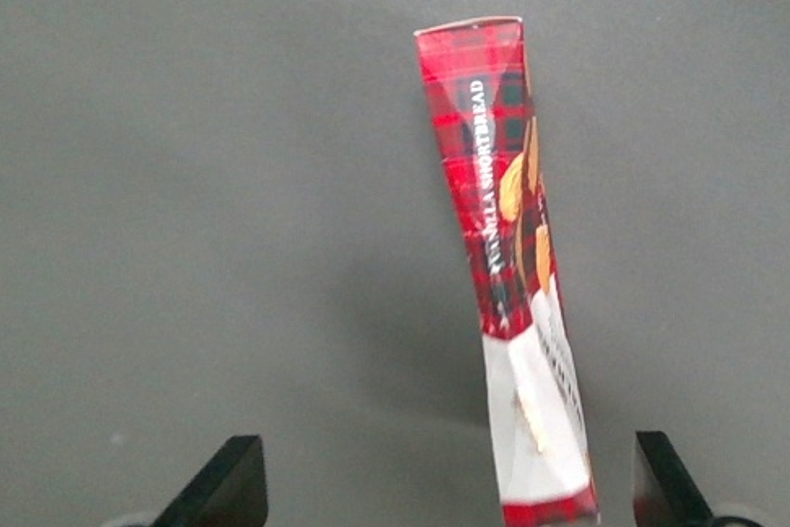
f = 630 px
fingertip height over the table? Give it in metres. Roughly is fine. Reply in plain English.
I'd estimate 0.19 metres.
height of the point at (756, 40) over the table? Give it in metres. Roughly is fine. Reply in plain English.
It's 0.00 metres up.
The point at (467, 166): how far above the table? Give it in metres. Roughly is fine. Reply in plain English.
Its height is 0.11 metres.
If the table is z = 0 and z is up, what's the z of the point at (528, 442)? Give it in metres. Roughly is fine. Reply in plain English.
It's 0.11 metres up.
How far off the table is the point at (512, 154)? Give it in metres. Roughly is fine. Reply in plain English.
Its height is 0.10 metres.
